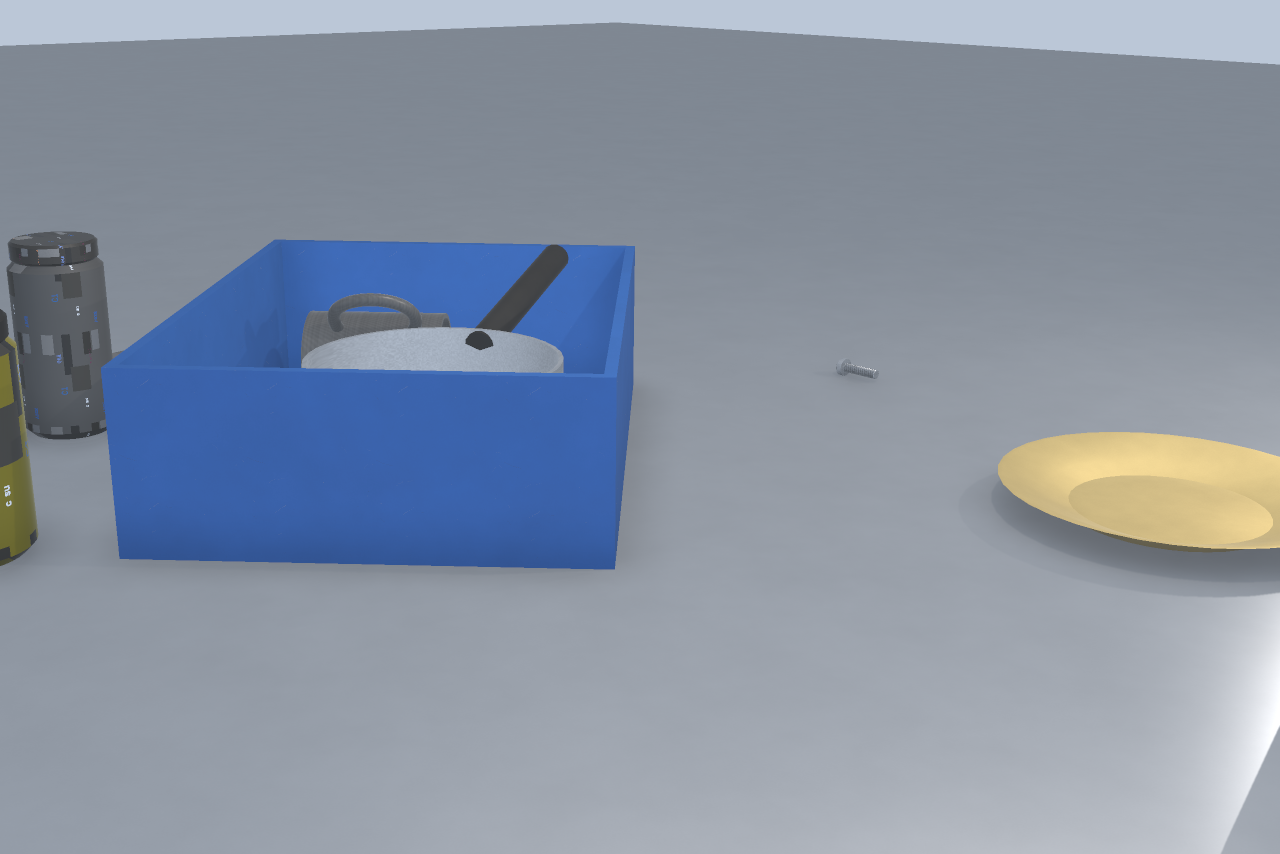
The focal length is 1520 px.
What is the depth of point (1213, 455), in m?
1.086
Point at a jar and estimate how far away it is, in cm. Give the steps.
Position in the image: (60, 331)
Edge pixels: (51, 232), (71, 438)
Apparent size = sqrt((71 - 51)^2 + (438 - 232)^2) = 207 px
Actual size ≈ 15.2 cm
Depth = focal length * actual size / apparent size = 1520 * 15.2 / 207 = 111.6 cm
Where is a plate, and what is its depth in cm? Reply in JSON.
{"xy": [1152, 488], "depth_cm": 105.1}
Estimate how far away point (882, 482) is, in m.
1.068
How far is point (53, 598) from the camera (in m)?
0.863
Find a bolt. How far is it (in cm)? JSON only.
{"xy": [854, 369], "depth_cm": 131.8}
